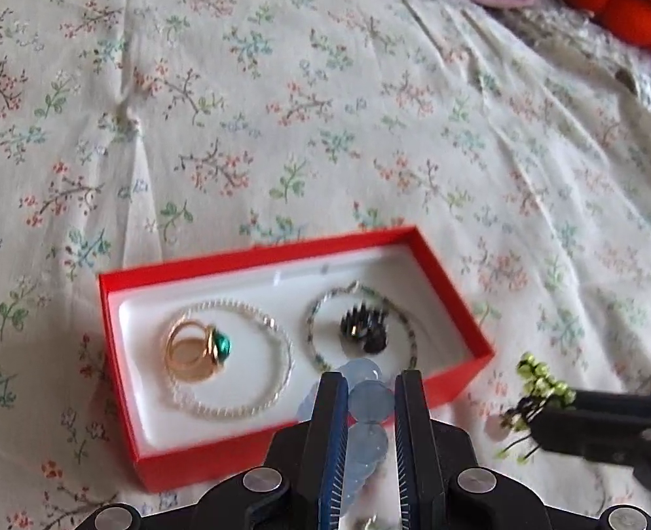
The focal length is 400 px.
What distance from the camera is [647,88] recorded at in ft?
1.677

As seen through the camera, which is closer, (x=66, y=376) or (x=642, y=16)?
(x=66, y=376)

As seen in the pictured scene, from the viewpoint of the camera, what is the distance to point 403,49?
46.2cm

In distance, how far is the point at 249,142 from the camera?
1.188 feet

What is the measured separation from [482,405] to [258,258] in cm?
15.8

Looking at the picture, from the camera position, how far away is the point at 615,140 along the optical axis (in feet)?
1.596

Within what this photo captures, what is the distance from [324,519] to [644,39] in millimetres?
1012

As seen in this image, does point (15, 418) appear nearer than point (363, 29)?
Yes

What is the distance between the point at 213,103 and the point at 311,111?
0.086 m

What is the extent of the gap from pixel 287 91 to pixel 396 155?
113 mm

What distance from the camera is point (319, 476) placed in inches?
3.15

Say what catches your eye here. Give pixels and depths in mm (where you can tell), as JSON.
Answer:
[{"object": "dark bead bracelet", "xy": [410, 331]}, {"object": "pale blue bead bracelet", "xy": [367, 403]}, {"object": "red box", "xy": [443, 390]}, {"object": "pearl bracelet", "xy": [272, 390]}, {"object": "green stone", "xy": [222, 346], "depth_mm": 216}, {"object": "green bead bracelet", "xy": [541, 390]}]

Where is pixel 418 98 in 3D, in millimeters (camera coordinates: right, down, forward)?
(90, -163, 446)

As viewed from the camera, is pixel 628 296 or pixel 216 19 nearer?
pixel 628 296

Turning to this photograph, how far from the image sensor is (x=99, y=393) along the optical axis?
223 millimetres

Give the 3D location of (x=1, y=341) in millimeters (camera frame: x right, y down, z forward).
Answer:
(-183, 43, 222)

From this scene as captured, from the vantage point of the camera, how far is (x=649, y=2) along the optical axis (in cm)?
67.0

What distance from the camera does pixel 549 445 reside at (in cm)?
15.8
